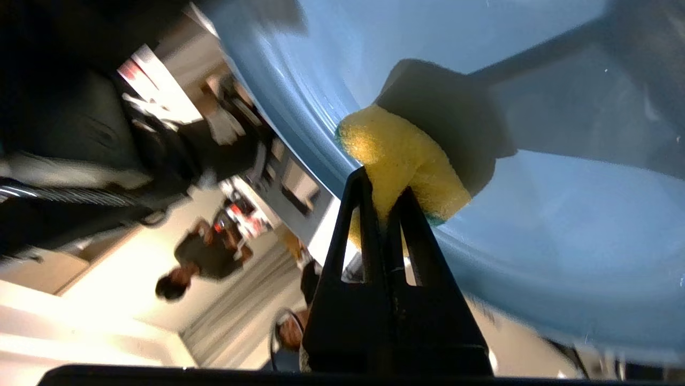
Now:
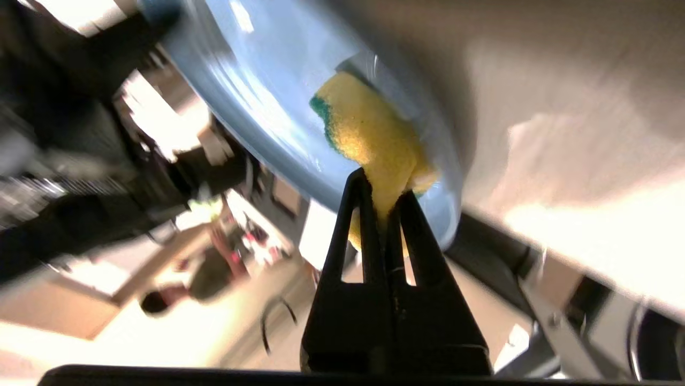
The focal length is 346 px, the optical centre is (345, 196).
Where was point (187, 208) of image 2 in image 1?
[186, 195]
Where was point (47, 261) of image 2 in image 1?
[13, 255]
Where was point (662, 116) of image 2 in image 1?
out of view
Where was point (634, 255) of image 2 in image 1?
out of view
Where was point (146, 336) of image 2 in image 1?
[118, 295]
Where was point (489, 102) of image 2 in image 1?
out of view
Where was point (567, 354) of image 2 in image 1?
out of view
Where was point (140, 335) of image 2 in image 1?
[112, 293]
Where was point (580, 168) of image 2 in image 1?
out of view
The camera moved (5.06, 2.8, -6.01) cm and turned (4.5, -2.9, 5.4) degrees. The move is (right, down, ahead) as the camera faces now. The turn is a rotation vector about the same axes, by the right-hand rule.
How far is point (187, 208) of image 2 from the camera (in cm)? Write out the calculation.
Same point in image 1: (186, 195)
Lens distortion: small
With the camera's turn undone = (186, 195) rotated by (-4.5, 2.9, -5.4) degrees = (208, 236)
Parallax in y = 236 - 208 = 28 px
Pixels from centre = 236 - 196 = 40 px
Depth = (focal length × move down - pixels from centre × move ahead) / parallax = (346 × 2.8 - 40 × (-6.01)) / 28 = (968.8 - (-240.4)) / 28 = 1209.2 / 28 = 43.2 cm
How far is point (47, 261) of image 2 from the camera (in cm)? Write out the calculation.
Same point in image 1: (13, 255)
Lens distortion: small
With the camera's turn undone = (13, 255) rotated by (-4.5, 2.9, -5.4) degrees = (47, 310)
Parallax in y = 310 - 261 = 49 px
Pixels from centre = 310 - 196 = 114 px
Depth = (focal length × move down - pixels from centre × move ahead) / parallax = (346 × 2.8 - 114 × (-6.01)) / 49 = (968.8 - (-685.14)) / 49 = 1653.94 / 49 = 33.8 cm
